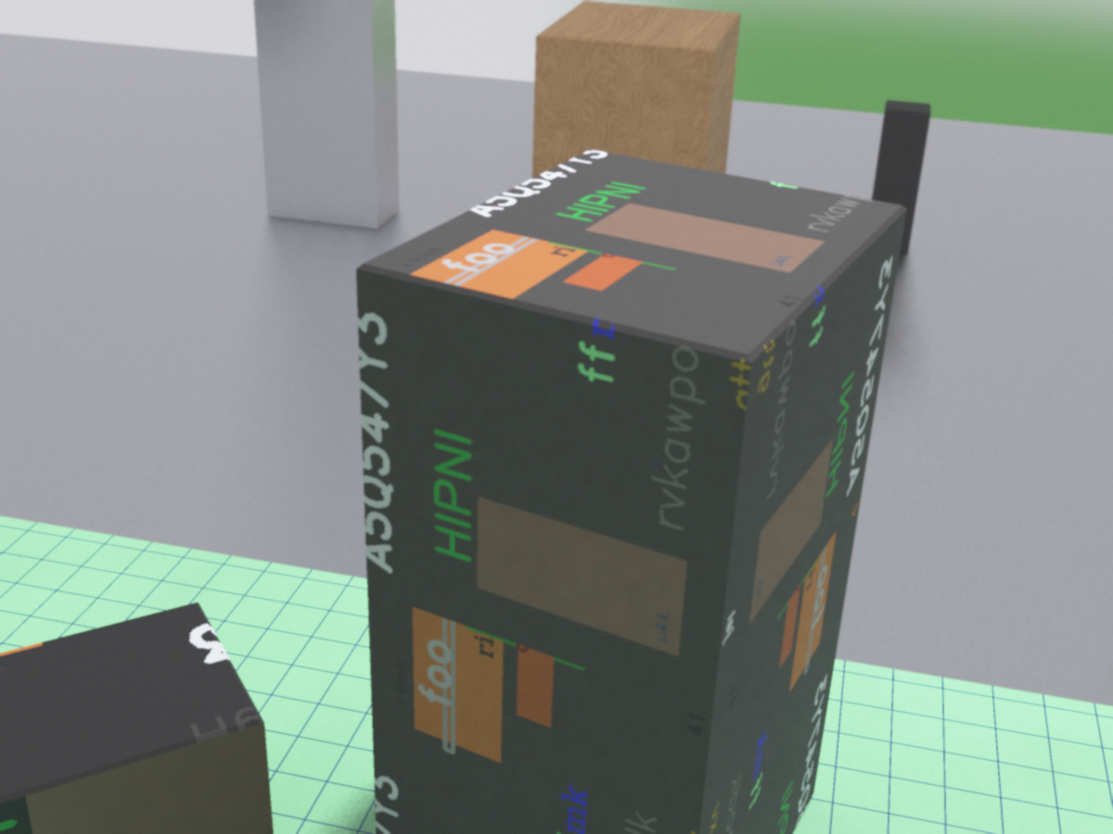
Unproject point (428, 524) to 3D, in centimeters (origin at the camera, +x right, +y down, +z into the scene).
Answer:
(-2.1, 1.8, 22.0)

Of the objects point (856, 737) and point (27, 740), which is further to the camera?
point (856, 737)

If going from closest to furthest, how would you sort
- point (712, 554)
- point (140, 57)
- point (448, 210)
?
point (712, 554) < point (448, 210) < point (140, 57)

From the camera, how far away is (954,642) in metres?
1.83

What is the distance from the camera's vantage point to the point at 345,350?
103.29 inches

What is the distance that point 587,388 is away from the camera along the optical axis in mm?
194

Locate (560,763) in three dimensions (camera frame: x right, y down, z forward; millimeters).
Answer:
(1, 58, 226)

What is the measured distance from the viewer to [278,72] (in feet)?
10.32

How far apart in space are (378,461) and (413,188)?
11.228ft

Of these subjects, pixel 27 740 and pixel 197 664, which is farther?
pixel 197 664

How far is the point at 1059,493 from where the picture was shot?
2.21m

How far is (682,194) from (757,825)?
0.12 metres

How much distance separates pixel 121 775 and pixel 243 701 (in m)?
0.03

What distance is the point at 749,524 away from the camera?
19.9 centimetres

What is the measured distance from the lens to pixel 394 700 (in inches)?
9.46

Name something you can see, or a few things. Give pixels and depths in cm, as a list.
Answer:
- box (616,498): 19.9 cm

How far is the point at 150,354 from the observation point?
8.455 feet

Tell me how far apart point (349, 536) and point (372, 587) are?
71.60 inches
